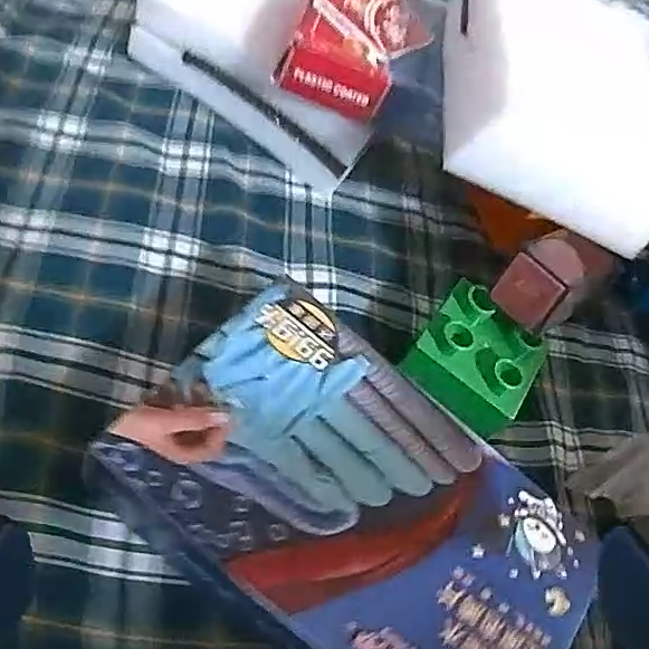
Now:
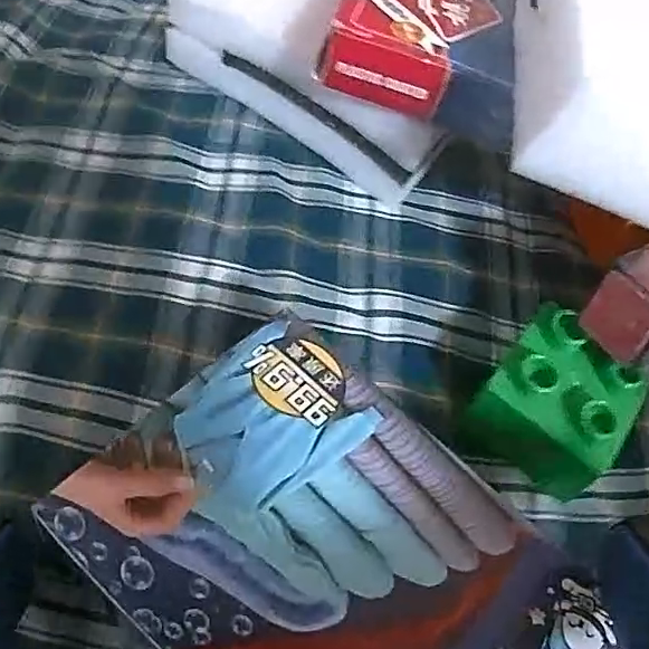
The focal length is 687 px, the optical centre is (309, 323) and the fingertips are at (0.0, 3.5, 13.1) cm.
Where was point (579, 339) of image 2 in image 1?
[489, 309]
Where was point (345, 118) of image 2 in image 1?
[291, 117]
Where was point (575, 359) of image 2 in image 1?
[486, 326]
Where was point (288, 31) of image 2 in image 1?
[246, 38]
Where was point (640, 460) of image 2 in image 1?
[539, 415]
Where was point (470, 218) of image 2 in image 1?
[392, 208]
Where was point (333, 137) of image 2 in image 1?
[278, 133]
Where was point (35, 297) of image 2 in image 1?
[21, 262]
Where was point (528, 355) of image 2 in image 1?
[449, 321]
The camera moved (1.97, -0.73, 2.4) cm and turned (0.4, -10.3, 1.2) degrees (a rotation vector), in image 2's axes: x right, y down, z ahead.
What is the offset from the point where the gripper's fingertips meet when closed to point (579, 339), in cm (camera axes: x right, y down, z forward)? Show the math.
In image 1: (489, 309)
Lens distortion: too large to triangulate
Depth by eye ≈ 14.1 cm
Right of the camera ≈ 5.8 cm
Down from the camera ≈ 0.3 cm
Offset = (right, down, depth) − fingertips = (5.8, 0.3, 14.1) − (0.0, 3.5, 13.1) = (5.8, -3.2, 1.0) cm
Is that point where the fingertips would close? no
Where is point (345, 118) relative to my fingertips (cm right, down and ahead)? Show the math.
In image 1: (291, 117)
Lens distortion: small
With the camera's turn undone = (291, 117) rotated by (-0.4, 10.3, -1.2) degrees = (411, 119)
Parallax in x = 411 − 345 = 66 px
Pixels from centre = 411 − 309 = 102 px
Depth = (focal length × move right − pixels from centre × move ahead) ÷ parallax = (687 × 1.97 − 102 × 2.4) ÷ 66 = (1353.39 − 244.8) ÷ 66 = 1108.59 ÷ 66 = 16.8 cm
Right of the camera = (x − centre x) × depth ÷ focal length = (345 − 309) × 16.8 ÷ 687 = 0.9 cm
Down from the camera = (y − centre y) × depth ÷ focal length = (118 − 323) × 16.8 ÷ 687 = -5.0 cm
Offset = (right, down, depth) − fingertips = (0.9, -5.0, 16.8) − (0.0, 3.5, 13.1) = (0.9, -8.5, 3.7) cm
Is that point where the fingertips would close? no
